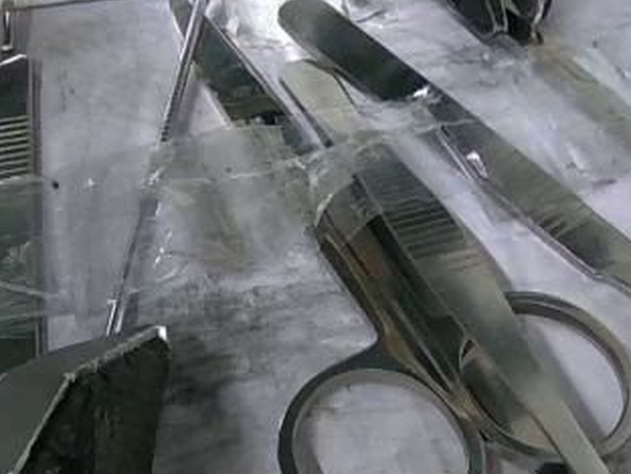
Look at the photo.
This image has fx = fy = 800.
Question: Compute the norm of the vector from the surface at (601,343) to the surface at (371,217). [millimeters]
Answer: Around 37 millimeters

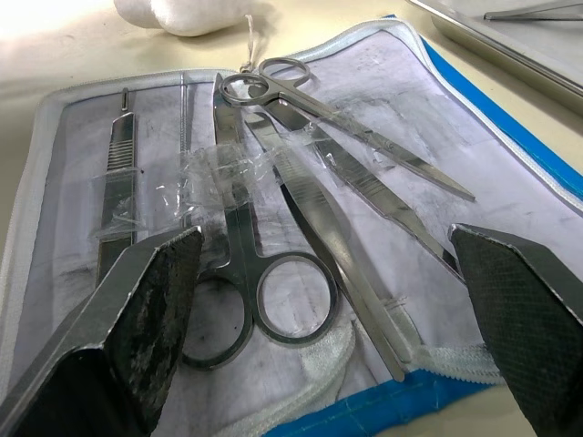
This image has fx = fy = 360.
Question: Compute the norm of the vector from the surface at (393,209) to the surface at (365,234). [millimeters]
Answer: Around 13 millimeters

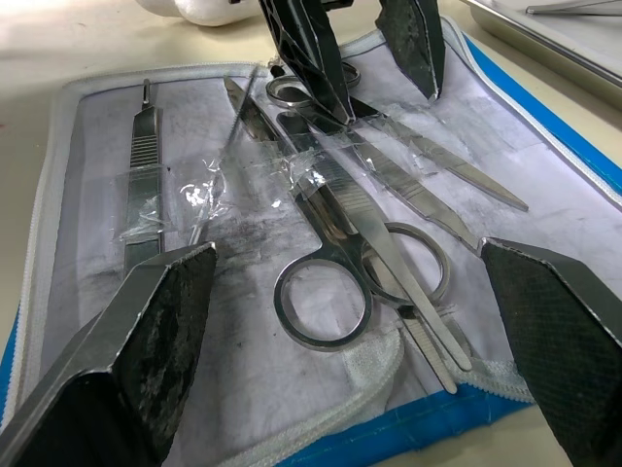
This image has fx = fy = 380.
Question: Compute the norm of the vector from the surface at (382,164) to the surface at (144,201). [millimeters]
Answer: Around 74 millimeters

